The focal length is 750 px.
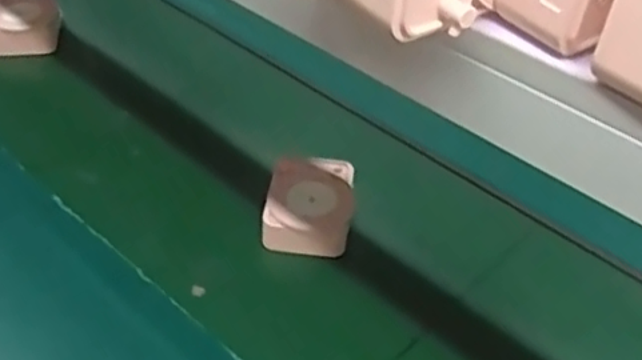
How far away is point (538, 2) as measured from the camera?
338 millimetres

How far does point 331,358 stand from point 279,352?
5.5 cm

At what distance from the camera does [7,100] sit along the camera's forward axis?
1.164m

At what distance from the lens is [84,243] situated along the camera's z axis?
0.868 m

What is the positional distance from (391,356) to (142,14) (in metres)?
0.909

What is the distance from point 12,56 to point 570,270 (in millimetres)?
877

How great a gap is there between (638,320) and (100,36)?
106.4 centimetres

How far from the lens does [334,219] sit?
866 mm

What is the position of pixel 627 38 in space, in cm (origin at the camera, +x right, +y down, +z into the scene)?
(12.3, -5.7, 30.8)

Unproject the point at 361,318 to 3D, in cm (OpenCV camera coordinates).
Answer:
(4.4, 15.2, 82.2)

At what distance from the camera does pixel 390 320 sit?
0.819 meters

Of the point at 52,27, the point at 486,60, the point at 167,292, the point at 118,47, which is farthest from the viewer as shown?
the point at 118,47

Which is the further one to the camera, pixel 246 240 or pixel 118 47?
pixel 118 47

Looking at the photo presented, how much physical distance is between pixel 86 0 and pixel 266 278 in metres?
0.817

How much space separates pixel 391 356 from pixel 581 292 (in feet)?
0.976

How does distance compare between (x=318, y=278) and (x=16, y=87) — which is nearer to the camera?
(x=318, y=278)

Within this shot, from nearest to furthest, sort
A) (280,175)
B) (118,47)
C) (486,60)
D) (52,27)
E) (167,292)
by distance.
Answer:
1. (486,60)
2. (167,292)
3. (280,175)
4. (52,27)
5. (118,47)

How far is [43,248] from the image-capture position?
861 millimetres

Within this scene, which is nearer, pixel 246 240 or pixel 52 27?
pixel 246 240

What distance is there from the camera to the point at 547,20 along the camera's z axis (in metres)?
0.336

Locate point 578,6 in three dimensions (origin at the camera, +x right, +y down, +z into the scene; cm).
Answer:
(11.0, -7.4, 32.6)

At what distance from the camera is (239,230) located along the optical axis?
88.9 centimetres

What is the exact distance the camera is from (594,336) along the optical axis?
0.946 m
